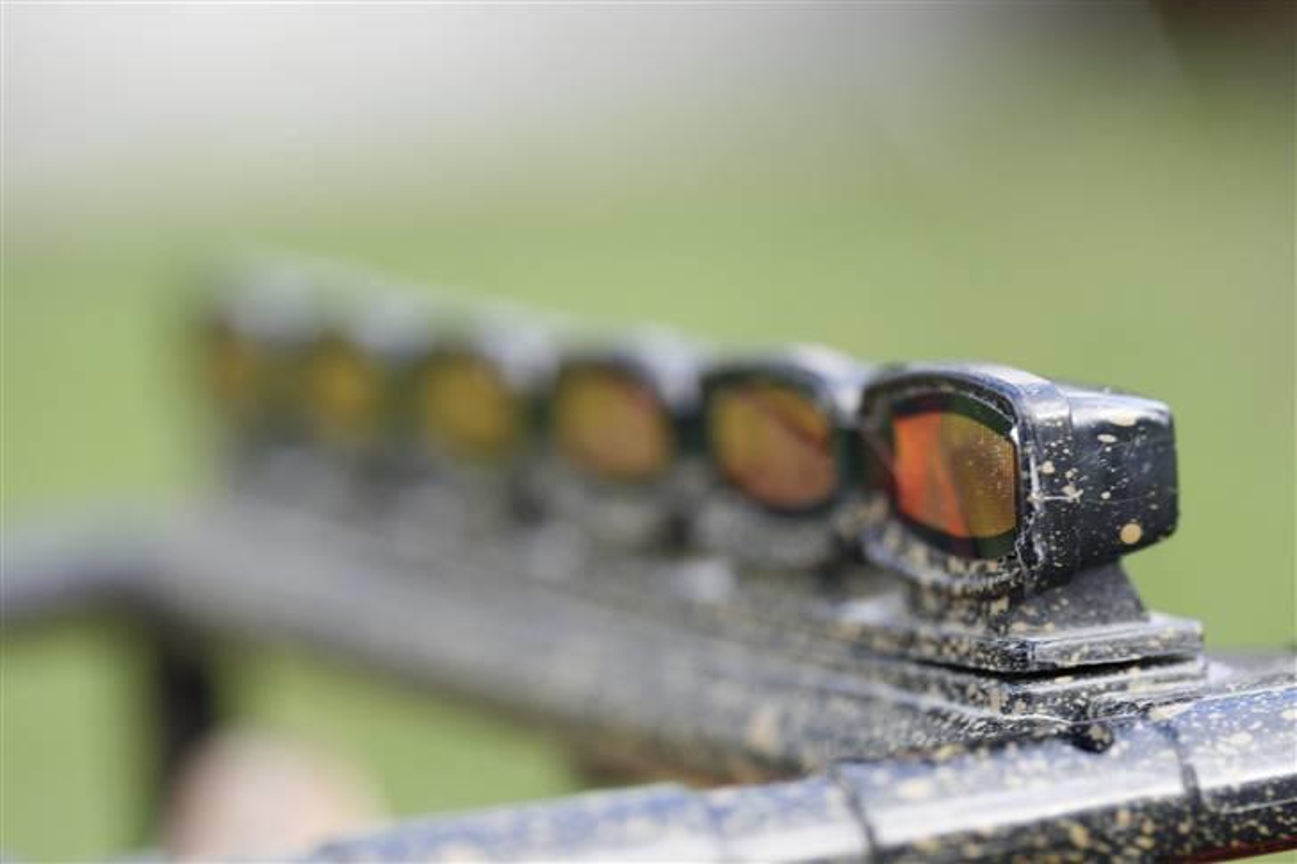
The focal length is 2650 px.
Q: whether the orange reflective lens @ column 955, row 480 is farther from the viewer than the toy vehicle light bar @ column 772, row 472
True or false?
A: False
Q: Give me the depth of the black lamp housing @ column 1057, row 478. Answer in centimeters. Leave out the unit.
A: 17.7
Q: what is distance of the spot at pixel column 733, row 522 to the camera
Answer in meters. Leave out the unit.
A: 0.228
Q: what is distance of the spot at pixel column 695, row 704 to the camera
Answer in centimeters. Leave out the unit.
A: 22.5
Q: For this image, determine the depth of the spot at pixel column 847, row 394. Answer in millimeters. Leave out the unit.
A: 204
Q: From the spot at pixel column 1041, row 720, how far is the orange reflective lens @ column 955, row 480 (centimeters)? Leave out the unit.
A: 2.0
